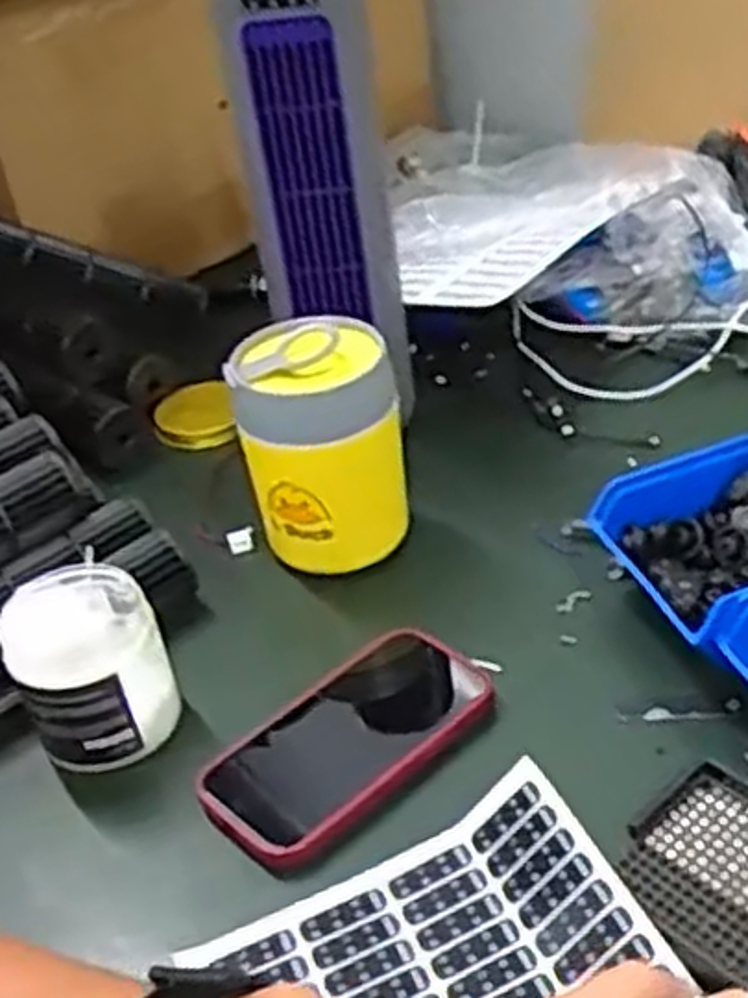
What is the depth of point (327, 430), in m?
0.676
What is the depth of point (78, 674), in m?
0.597
